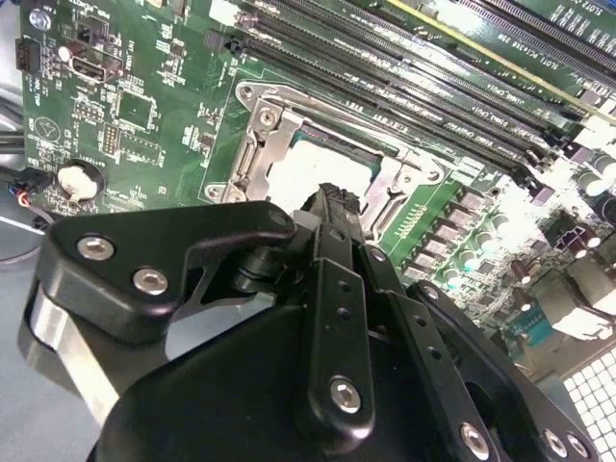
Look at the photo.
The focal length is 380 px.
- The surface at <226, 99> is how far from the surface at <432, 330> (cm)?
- The surface at <226, 99> lies at a distance from the surface at <432, 330> of about 13.0 centimeters.
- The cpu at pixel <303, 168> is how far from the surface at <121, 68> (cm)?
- The cpu at pixel <303, 168> lies at a distance from the surface at <121, 68> of about 9.0 centimeters.
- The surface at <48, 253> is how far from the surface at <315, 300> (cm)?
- The surface at <48, 253> lies at a distance from the surface at <315, 300> of about 5.1 centimeters.
